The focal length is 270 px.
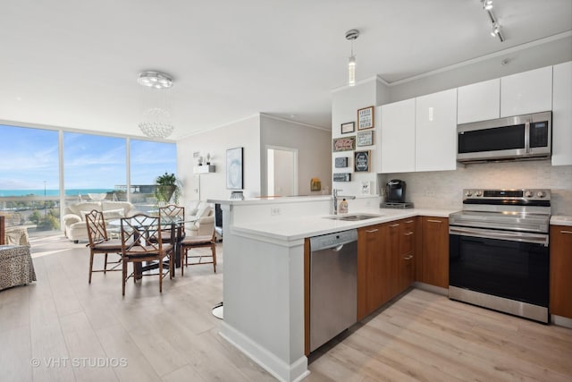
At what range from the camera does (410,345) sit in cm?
200

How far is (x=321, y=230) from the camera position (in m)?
1.83

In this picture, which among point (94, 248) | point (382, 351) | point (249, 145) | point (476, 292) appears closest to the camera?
point (382, 351)

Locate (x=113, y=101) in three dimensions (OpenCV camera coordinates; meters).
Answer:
(-3.00, -1.56, 4.62)

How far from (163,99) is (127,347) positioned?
152 inches

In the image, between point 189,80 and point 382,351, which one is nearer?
point 382,351

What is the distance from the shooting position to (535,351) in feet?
6.33

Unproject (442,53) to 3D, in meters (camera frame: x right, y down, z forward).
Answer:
(1.77, -1.56, 3.00)

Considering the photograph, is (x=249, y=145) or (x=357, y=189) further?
(x=249, y=145)

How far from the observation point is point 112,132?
7.26m

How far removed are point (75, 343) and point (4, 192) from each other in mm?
6222

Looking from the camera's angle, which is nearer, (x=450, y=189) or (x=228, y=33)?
(x=228, y=33)

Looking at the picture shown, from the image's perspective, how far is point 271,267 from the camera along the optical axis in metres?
1.76

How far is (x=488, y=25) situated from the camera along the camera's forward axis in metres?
2.49

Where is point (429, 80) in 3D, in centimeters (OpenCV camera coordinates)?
(189, -145, 350)

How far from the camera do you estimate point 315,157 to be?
6754 millimetres

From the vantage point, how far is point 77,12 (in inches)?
89.3

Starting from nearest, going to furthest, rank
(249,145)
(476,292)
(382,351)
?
(382,351) → (476,292) → (249,145)

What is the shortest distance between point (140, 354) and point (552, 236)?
3.43 m

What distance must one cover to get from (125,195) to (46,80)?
441 cm

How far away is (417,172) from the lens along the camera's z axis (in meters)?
3.57

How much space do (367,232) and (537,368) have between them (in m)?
1.36

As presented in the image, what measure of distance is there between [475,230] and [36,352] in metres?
3.82
